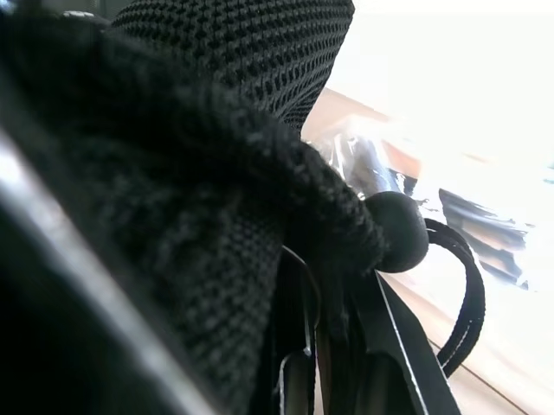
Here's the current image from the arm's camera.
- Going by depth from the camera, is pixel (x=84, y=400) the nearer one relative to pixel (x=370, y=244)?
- yes
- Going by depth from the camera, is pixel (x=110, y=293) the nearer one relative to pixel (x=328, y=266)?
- yes
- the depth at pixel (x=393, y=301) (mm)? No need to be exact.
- ~68mm
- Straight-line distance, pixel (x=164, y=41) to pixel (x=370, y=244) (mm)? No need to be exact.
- ~55mm
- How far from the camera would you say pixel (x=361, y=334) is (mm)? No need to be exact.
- ~61mm
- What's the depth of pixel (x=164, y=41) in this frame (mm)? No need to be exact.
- ~63mm
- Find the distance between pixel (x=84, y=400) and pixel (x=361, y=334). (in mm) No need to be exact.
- ~44mm
